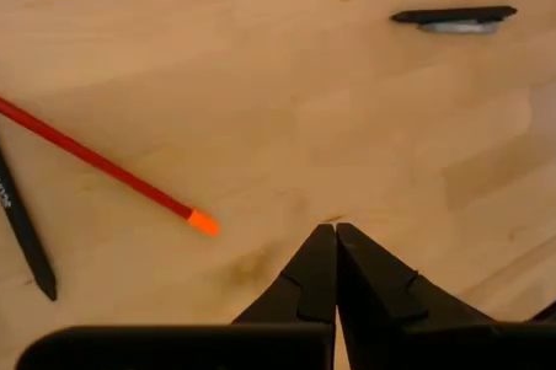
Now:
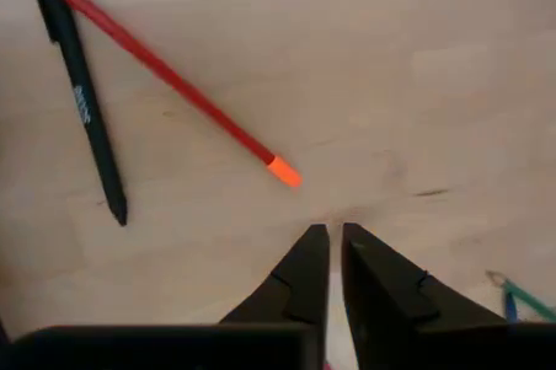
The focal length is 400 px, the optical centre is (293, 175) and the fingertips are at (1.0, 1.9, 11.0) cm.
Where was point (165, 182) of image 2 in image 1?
[92, 251]
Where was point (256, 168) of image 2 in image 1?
[177, 224]
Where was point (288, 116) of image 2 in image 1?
[199, 173]
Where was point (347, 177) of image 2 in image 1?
[259, 218]
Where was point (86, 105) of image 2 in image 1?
[5, 191]
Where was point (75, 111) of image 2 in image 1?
out of view
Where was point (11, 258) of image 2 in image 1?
out of view
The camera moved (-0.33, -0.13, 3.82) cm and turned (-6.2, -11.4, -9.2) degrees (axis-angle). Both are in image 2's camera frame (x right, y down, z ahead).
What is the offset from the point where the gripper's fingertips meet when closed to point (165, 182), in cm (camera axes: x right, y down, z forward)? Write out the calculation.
Same point in image 1: (92, 251)
Lens distortion: small, but the shift is too small to rely on once the turn is undone
Depth by eye ≈ 23.6 cm
Right of the camera = (x - centre x) · depth / focal length = (165 - 293) · 23.6 / 400 = -7.6 cm
Down from the camera = (y - centre y) · depth / focal length = (182 - 175) · 23.6 / 400 = 0.4 cm
Offset = (right, down, depth) - fingertips = (-7.6, 0.4, 23.6) - (1.0, 1.9, 11.0) = (-8.6, -1.5, 12.6) cm
Between the fingers? no
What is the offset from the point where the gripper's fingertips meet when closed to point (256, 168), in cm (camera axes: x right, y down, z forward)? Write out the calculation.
Same point in image 1: (177, 224)
Lens distortion: small
Without the rotation = (177, 224) rotated by (6.2, 11.4, 9.2) degrees = (257, 167)
Disparity in x = 257 - 256 = 1 px, too small to triangulate
Depth by eye ≈ 24.6 cm
Right of the camera = (x - centre x) · depth / focal length = (256 - 293) · 24.6 / 400 = -2.3 cm
Down from the camera = (y - centre y) · depth / focal length = (168 - 175) · 24.6 / 400 = -0.4 cm
Offset = (right, down, depth) - fingertips = (-2.3, -0.4, 24.6) - (1.0, 1.9, 11.0) = (-3.3, -2.3, 13.6) cm
Between the fingers? no
